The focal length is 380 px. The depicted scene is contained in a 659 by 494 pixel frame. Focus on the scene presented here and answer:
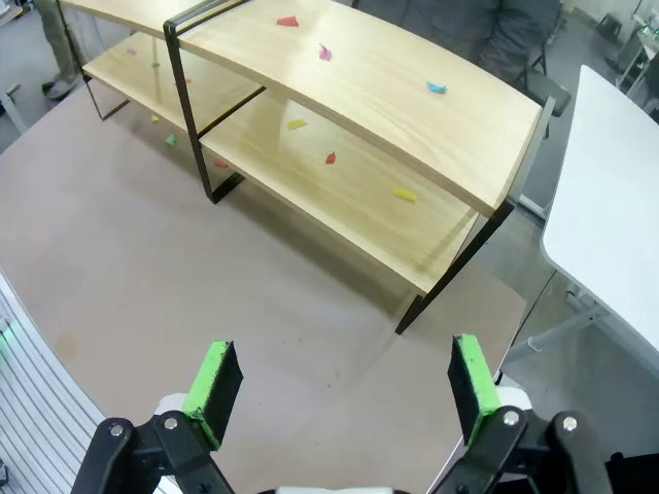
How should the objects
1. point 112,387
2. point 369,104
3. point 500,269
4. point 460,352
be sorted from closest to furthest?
point 460,352, point 369,104, point 112,387, point 500,269

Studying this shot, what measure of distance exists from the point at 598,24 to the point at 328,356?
5.128 metres

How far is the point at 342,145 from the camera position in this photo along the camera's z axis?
509 mm

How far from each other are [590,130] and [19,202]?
4.835ft

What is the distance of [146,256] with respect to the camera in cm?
54.7

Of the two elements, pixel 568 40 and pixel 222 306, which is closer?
pixel 222 306

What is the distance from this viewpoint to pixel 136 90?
527 millimetres

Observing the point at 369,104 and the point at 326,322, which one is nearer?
the point at 369,104

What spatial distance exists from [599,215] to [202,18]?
0.894 m

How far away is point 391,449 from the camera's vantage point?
46.0 centimetres

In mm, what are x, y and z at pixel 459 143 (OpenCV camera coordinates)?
(114, -97, 292)

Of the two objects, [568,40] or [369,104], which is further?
[568,40]

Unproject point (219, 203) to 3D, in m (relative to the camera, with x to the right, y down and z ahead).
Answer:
(-0.171, -0.091, 0.598)

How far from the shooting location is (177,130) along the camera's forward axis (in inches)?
19.92

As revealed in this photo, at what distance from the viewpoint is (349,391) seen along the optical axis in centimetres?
49.1

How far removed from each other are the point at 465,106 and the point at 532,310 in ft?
4.656

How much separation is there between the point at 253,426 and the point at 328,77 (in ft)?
1.391

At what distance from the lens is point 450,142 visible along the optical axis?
11.46 inches

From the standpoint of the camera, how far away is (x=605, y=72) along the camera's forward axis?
245.9cm

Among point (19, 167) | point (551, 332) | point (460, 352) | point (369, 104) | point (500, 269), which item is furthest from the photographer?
point (500, 269)

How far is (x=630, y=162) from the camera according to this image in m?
0.845

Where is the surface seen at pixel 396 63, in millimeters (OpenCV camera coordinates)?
(74, -196, 338)

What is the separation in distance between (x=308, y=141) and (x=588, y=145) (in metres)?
0.856
